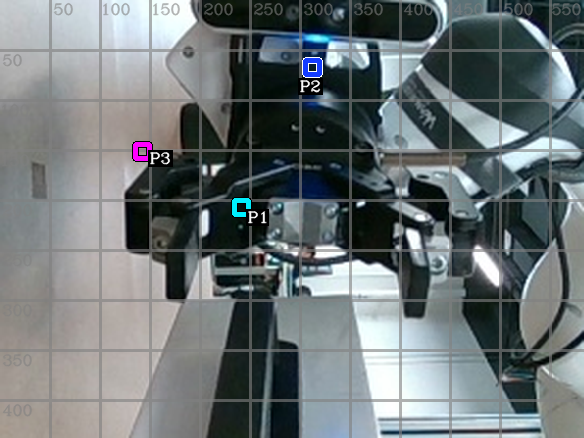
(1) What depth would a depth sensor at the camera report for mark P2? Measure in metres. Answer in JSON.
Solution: {"answer_m": 0.412}
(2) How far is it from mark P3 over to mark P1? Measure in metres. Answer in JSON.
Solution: {"answer_m": 0.560}
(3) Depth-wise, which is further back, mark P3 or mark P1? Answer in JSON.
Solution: {"answer": "mark P3"}
